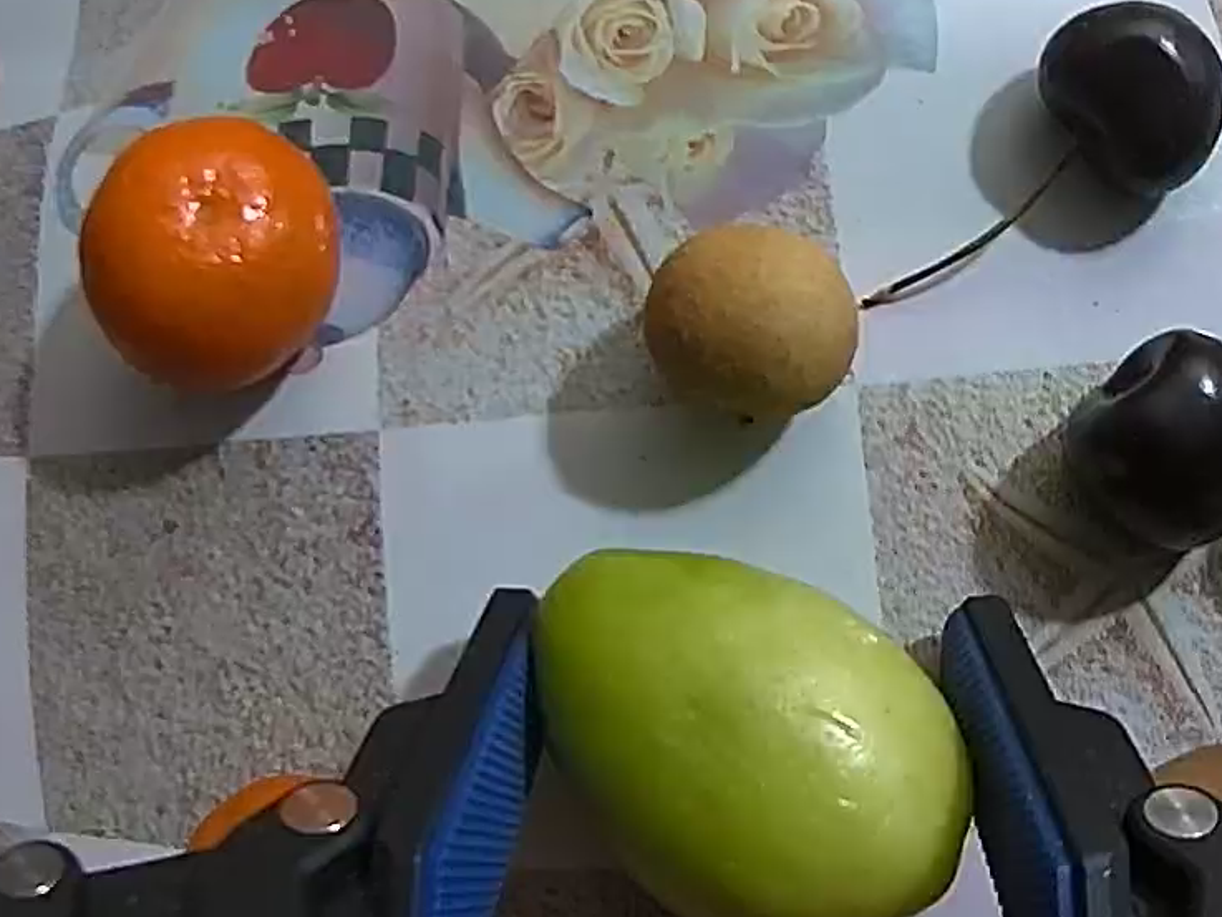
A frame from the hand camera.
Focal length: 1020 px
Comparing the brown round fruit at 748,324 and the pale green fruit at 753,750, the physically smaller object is the brown round fruit.
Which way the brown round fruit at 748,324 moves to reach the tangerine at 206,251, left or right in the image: left.
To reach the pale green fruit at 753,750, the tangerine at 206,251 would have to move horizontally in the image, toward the right.
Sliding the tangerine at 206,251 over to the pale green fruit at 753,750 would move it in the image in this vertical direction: down.
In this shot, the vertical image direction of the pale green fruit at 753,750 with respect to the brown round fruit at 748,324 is down.
